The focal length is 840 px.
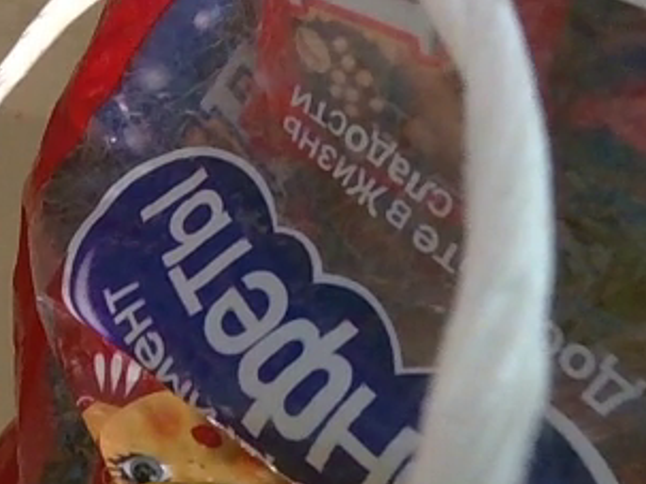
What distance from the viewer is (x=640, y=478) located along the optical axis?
3.17 inches

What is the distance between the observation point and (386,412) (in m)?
0.087

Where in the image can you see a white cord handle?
[478,233]

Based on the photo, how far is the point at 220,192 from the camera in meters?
0.107

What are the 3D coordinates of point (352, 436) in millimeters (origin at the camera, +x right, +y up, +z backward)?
(3, -19, -87)

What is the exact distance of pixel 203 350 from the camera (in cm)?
9.6

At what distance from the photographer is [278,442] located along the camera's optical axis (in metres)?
0.089

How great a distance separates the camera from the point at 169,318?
0.099 metres

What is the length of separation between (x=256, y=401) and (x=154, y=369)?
14mm

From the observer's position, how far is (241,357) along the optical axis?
0.308 feet

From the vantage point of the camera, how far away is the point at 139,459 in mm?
101

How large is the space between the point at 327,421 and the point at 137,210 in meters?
0.040

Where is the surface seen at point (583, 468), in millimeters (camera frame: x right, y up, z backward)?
(23, -20, -81)
